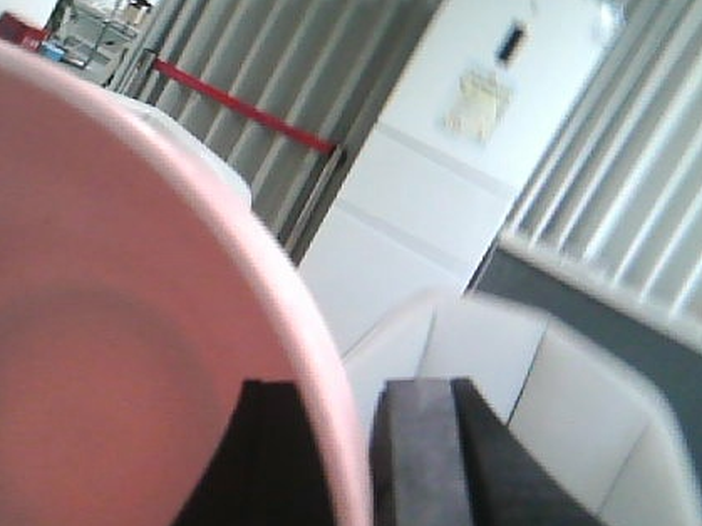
Prompt: Is the spot at pixel <258, 292> nearer the camera than the spot at pixel <439, 171>, or is it the reverse?
Response: The spot at pixel <258, 292>

Prompt: Need to know the nearer one: the spot at pixel <141, 283> or the spot at pixel <104, 136>.
Response: The spot at pixel <104, 136>

Prompt: Compare the depth of the spot at pixel <568, 97> and the spot at pixel <109, 166>. Which is farther?
Response: The spot at pixel <568, 97>

Prompt: camera to the spot at pixel <67, 146> distance pls
Response: 12.6 cm

Prompt: Give an estimate of the distance between the spot at pixel <141, 283> and the spot at pixel <439, 171>.
Response: 288.1 cm

